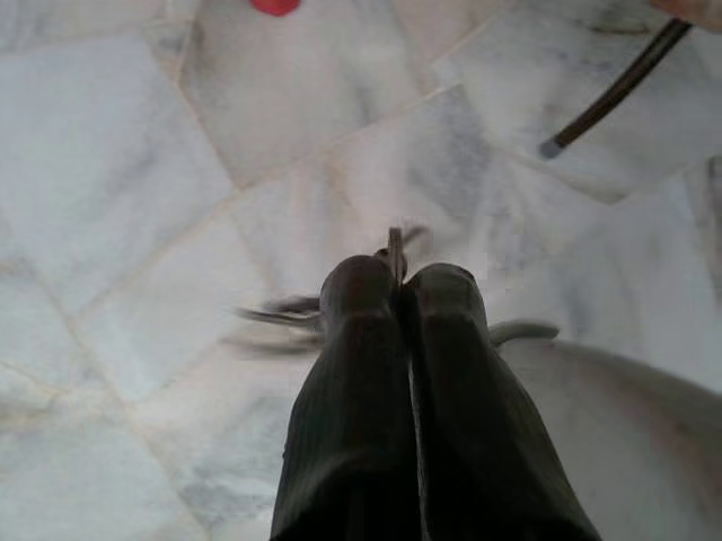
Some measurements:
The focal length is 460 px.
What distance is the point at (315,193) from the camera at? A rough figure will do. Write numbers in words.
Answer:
Six hundred eighteen millimetres.
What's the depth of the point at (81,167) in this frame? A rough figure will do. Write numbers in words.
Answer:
Six hundred ten millimetres.
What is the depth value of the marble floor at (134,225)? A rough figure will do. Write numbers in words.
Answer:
Six hundred thirteen millimetres.
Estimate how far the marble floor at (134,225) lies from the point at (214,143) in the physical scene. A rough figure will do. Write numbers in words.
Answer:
One hundred fifty-seven millimetres.
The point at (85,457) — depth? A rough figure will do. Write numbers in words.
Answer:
Six hundred thirteen millimetres.
